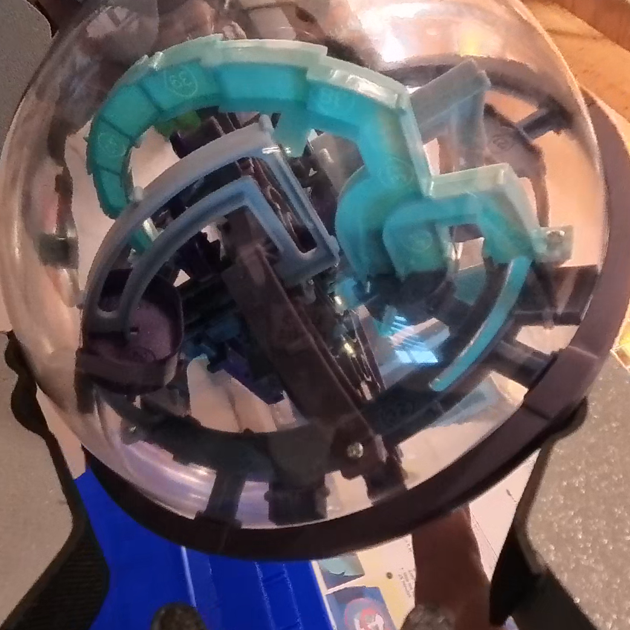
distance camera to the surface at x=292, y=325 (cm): 8.8
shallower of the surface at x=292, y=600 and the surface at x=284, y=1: surface at x=284, y=1
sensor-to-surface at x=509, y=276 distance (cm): 9.0
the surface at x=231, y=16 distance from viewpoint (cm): 10.0
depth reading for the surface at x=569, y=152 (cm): 9.7
